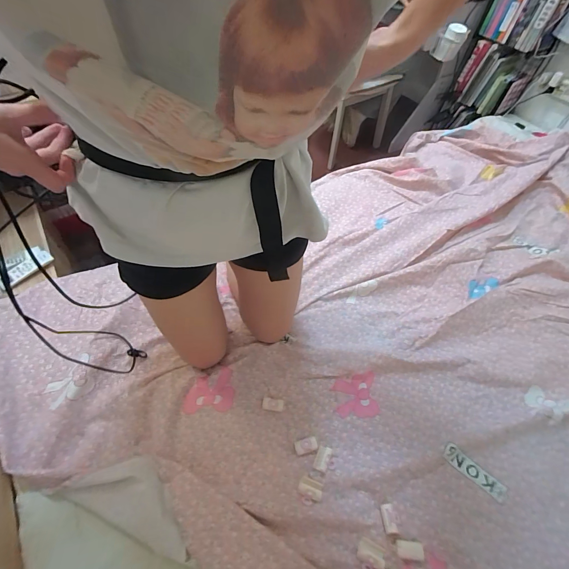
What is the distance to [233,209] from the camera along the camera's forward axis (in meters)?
0.384

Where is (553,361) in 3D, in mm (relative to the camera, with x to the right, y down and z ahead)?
(652, 186, 764)

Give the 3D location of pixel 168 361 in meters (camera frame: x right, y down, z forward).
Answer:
(-0.280, 0.185, 0.749)

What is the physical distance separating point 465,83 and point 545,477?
2.004 m

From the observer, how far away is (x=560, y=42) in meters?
1.478

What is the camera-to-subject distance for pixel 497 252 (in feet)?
3.198

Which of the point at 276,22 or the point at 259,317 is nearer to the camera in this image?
the point at 276,22

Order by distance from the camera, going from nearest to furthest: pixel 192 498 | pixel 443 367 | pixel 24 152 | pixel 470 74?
pixel 24 152 → pixel 192 498 → pixel 443 367 → pixel 470 74

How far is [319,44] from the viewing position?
0.629 ft

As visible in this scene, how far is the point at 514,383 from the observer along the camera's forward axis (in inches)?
29.29

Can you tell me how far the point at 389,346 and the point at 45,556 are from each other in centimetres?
77.1

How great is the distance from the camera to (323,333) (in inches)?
31.47

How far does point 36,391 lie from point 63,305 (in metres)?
0.209

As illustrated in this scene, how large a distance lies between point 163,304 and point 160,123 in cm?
39.0

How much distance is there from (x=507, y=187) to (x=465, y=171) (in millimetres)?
173

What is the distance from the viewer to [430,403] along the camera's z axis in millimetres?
711

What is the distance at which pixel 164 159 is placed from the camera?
0.283 meters

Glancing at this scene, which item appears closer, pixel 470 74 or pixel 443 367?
pixel 443 367

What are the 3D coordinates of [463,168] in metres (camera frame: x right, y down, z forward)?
(0.682, -0.443, 1.191)

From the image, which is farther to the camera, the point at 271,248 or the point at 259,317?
the point at 259,317

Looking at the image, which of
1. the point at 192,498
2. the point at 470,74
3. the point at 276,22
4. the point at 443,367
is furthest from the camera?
the point at 470,74

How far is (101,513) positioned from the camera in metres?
0.540

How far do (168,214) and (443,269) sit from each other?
810 millimetres
